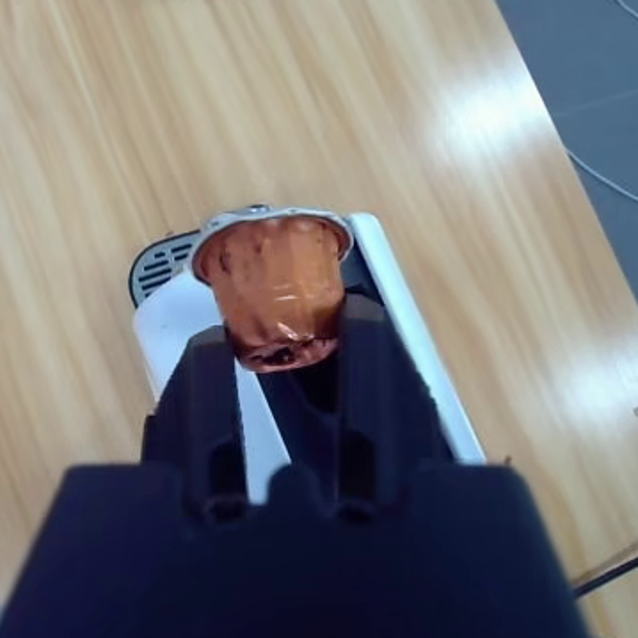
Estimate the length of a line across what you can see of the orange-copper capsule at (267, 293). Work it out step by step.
Physical size: about 3.5 cm
Edge pixels: (261, 371), (275, 210)
Apparent size = sqrt((275 - 261)^2 + (371 - 210)^2) = 162 px
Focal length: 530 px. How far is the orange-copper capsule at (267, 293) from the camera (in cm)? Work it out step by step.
Depth = focal length * physical size / apparent size = 530 * 3.5 / 162 = 11.5 cm
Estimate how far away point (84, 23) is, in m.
0.394
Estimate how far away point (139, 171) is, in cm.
38.5
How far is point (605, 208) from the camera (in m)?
1.475
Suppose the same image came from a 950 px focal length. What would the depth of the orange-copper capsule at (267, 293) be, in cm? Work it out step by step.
Depth = focal length * physical size / apparent size = 950 * 3.5 / 162 = 20.5 cm
